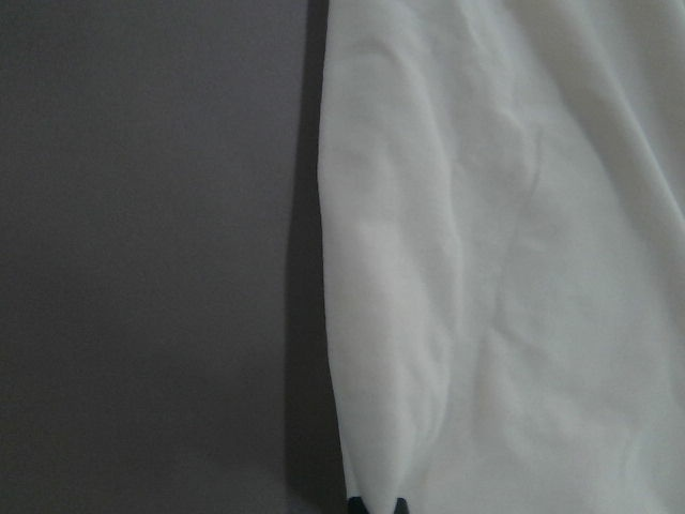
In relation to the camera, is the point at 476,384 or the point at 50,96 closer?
the point at 50,96

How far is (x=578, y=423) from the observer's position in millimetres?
187

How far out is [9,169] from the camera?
0.455 feet

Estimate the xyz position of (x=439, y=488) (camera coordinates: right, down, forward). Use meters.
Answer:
(0.033, 0.078, 0.169)

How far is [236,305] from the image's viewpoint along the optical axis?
15.5 centimetres

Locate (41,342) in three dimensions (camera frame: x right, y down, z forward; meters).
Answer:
(-0.085, 0.023, 0.140)

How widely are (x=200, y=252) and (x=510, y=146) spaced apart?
0.384ft

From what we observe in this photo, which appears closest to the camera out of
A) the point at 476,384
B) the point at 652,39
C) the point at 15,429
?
the point at 15,429

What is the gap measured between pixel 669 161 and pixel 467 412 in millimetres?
132

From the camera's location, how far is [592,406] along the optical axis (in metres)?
0.190

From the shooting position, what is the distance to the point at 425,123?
174 mm

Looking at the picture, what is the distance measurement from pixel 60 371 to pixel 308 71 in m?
0.118

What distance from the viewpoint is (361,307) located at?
0.155m

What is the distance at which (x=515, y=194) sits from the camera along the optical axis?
186mm

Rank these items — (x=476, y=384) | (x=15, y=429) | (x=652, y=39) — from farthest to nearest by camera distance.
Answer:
(x=652, y=39) → (x=476, y=384) → (x=15, y=429)

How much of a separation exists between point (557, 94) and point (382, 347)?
0.120 m

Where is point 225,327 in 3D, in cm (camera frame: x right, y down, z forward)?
(-3.6, 2.1, 15.4)

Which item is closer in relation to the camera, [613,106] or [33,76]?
[33,76]

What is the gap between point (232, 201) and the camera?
155 millimetres

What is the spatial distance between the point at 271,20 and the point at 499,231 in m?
0.107

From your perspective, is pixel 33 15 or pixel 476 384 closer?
pixel 33 15

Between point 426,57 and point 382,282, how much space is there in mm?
82

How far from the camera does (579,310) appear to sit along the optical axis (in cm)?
19.1
